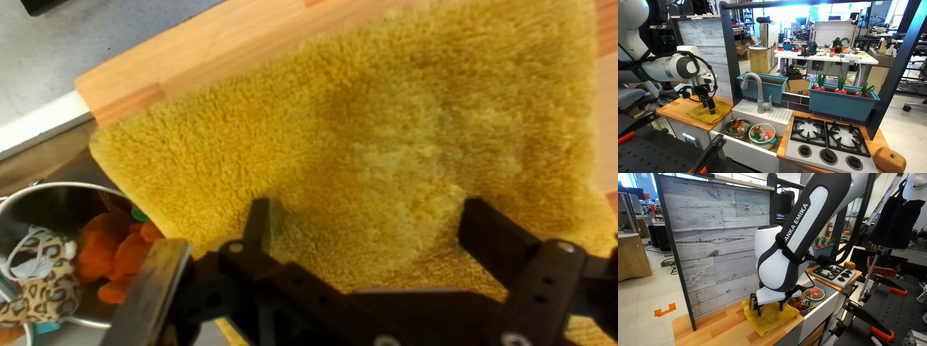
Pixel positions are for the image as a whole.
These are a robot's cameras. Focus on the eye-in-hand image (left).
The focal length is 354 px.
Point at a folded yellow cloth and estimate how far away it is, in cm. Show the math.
Location: (314, 129)
Endpoints: (118, 186), (594, 137)
Span in the image = √((594 − 118)² + (186 − 137)²) = 479 px
Real span ≈ 19.0 cm
Depth = focal length × real span ÷ span in the image = 354 × 19.0 ÷ 479 = 14.0 cm
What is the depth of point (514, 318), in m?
0.075
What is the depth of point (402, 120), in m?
0.137
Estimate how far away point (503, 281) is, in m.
0.130
